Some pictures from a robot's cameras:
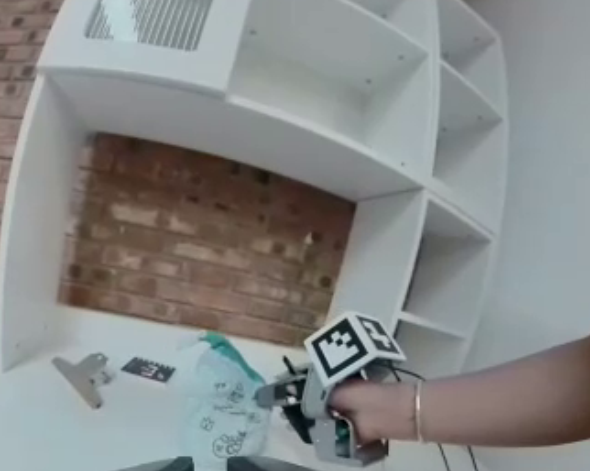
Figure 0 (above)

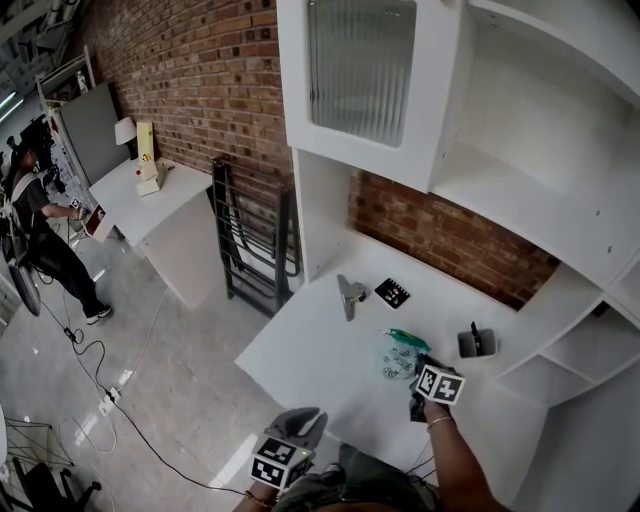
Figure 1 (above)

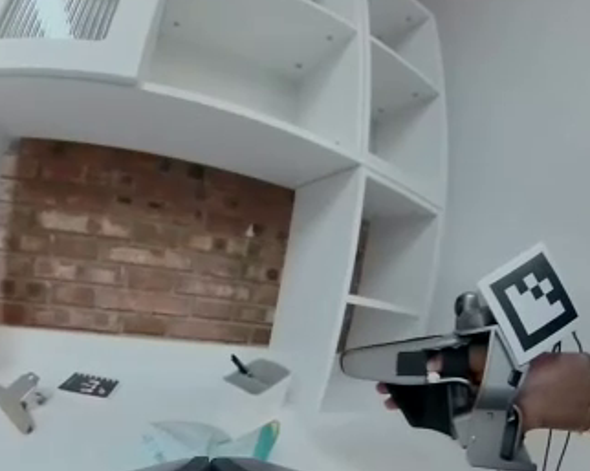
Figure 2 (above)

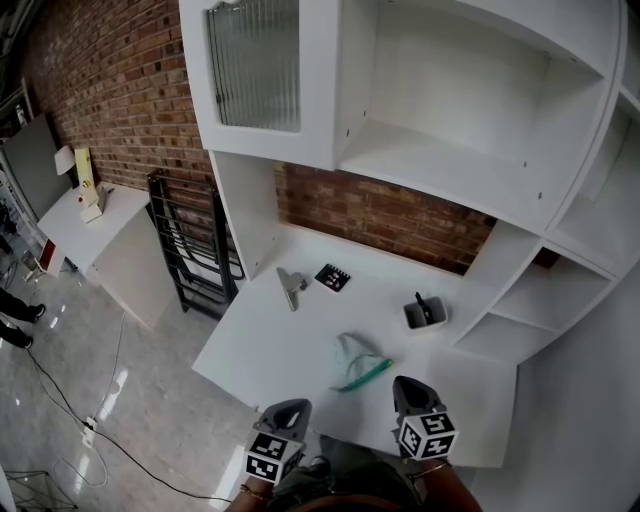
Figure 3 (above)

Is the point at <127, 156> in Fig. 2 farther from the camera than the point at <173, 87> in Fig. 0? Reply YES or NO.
YES.
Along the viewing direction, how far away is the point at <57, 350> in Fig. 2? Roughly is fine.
41 cm.
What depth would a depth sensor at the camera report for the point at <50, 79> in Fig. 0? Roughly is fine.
34 cm.
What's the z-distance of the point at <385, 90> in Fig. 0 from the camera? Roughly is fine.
77 cm.
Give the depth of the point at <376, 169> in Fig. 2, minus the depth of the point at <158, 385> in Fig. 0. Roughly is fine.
18 cm.
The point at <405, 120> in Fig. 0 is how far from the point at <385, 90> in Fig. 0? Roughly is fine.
15 cm.
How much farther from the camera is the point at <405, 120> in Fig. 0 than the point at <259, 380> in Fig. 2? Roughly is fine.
20 cm.
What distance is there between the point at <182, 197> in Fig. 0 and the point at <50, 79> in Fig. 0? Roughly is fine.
41 cm.
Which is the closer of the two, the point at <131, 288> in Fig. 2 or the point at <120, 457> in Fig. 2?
The point at <120, 457> in Fig. 2.
